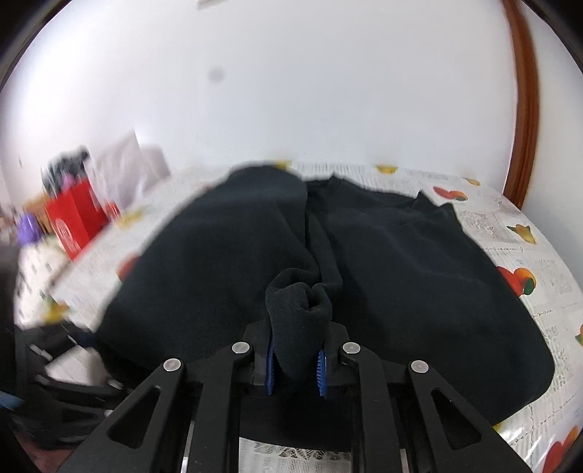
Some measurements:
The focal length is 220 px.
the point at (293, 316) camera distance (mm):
88
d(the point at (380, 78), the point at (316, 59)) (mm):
143
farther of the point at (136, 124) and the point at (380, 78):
point at (136, 124)
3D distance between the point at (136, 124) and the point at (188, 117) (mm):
202
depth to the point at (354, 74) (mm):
362
